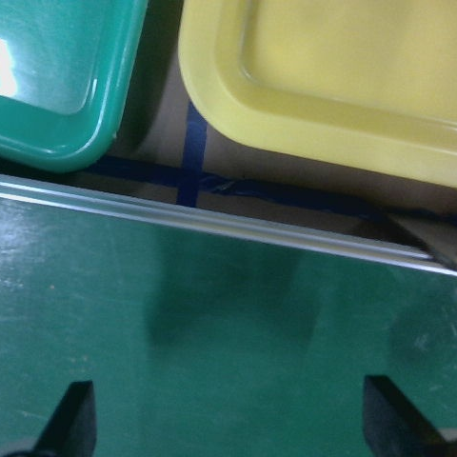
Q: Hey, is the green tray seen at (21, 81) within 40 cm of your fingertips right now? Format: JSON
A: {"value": true}
